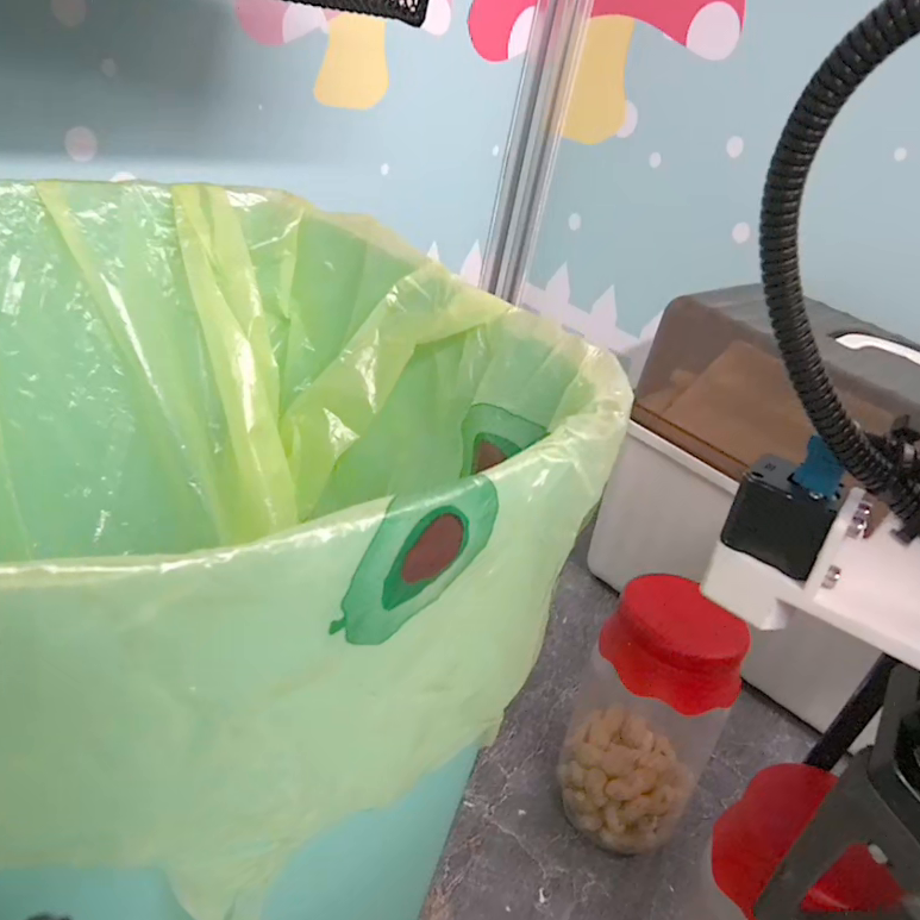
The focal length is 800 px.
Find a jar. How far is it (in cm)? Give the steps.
Position in the image: (657, 696)
Endpoints: (581, 684), (714, 745)
Span in pixels = sqrt((714 - 581)^2 + (745 - 684)^2) = 146 px
True span: about 6.8 cm
Distance = focal length * true span / span in pixels = 800 * 6.8 / 146 = 37.3 cm
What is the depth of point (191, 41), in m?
0.528
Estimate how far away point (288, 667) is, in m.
0.157
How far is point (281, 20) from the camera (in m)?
0.567
